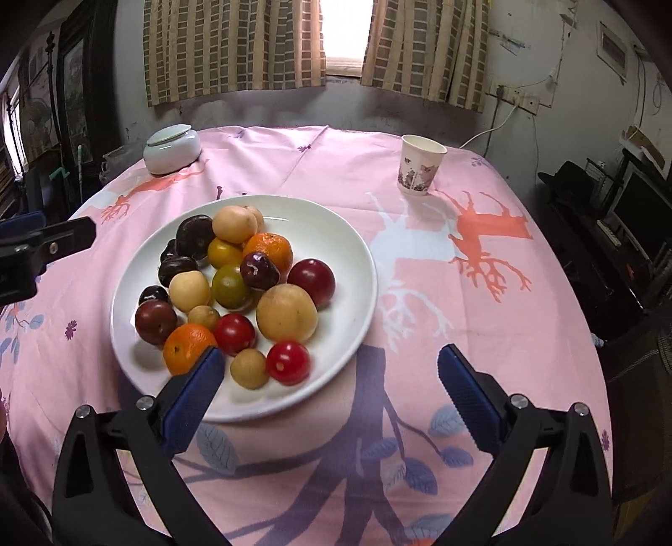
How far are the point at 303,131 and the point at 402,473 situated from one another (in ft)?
2.15

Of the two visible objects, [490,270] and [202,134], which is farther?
[202,134]

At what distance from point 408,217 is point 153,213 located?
1.267ft

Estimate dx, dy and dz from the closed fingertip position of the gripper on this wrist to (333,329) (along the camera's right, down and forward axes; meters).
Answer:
(-0.001, 0.008, 0.077)

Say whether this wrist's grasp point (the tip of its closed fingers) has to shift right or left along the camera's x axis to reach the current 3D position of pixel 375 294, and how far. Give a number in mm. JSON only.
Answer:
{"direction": "right", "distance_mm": 32}

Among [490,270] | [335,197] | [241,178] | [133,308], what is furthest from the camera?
[241,178]

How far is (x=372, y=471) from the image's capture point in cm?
13.7

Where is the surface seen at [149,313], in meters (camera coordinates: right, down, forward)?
(-0.146, 0.031, 0.167)

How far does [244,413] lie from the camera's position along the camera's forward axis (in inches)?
5.29

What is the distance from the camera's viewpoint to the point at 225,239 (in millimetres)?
227

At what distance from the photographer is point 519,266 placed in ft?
0.86

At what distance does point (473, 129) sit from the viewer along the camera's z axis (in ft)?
2.75

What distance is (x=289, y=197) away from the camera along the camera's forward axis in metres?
0.29

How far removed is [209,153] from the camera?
18.92 inches

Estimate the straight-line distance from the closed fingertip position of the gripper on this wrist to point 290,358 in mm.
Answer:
45

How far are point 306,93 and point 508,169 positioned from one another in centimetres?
95.2

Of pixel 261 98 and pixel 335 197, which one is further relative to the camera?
pixel 261 98

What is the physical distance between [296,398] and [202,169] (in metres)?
0.47

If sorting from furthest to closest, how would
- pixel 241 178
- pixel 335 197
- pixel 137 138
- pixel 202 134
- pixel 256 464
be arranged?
1. pixel 137 138
2. pixel 202 134
3. pixel 241 178
4. pixel 335 197
5. pixel 256 464

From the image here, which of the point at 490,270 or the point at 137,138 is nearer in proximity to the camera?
the point at 490,270

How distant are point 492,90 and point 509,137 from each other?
0.739 ft

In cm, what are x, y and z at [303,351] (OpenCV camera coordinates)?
(-1.9, 5.1, 16.6)

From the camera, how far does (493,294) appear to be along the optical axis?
9.38 inches

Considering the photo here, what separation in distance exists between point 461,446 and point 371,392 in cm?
8.5

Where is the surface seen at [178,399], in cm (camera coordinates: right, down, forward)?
(-5.1, 4.2, 6.7)

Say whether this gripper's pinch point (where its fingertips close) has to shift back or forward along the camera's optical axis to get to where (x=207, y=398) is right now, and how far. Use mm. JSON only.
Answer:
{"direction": "back", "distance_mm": 41}

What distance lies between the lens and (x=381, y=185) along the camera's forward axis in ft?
1.29
